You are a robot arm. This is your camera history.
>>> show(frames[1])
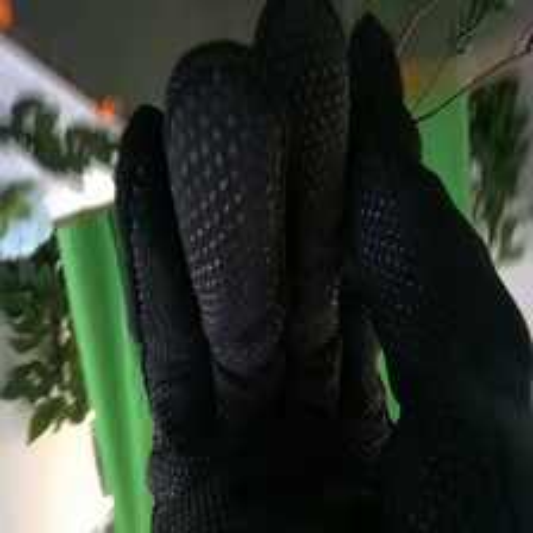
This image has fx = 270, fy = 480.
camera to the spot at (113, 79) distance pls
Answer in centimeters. 16.2 centimeters
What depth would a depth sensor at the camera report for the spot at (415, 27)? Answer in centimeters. 25.0 centimeters
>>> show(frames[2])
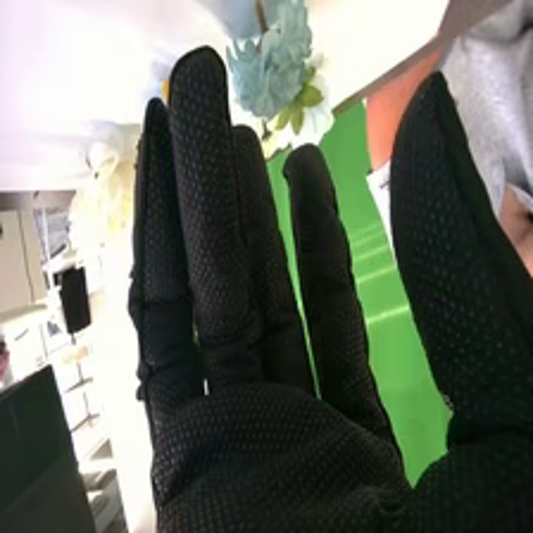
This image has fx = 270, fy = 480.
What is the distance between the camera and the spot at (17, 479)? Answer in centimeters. 65.8 centimeters
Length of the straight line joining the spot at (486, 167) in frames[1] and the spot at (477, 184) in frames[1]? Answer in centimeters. 13.2 centimeters
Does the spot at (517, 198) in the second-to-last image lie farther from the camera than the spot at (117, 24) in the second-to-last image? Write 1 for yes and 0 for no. 1
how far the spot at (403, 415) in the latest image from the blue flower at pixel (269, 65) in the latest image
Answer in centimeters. 135.0 centimeters
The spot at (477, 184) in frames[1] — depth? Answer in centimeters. 257.4 centimeters
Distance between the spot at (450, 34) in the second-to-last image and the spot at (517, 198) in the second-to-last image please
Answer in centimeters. 326.7 centimeters
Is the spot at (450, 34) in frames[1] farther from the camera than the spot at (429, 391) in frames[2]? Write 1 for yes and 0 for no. 0
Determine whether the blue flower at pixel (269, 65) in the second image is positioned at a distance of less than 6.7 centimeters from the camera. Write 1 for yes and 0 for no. 0
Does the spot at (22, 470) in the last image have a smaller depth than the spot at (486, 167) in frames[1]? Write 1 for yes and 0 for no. 1
